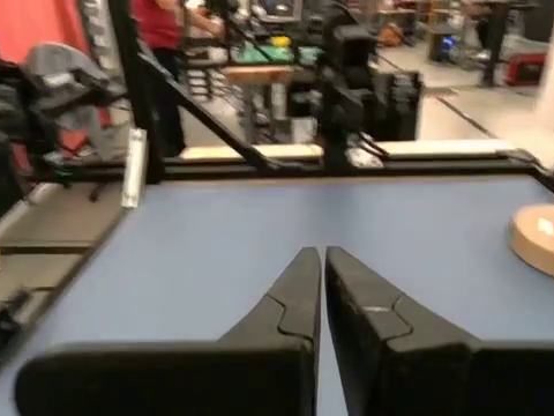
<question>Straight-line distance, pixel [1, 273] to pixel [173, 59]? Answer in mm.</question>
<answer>1456</answer>
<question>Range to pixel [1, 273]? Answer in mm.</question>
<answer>1919</answer>
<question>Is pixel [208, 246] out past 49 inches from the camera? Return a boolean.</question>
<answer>false</answer>
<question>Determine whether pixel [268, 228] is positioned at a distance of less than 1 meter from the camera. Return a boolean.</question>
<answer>true</answer>
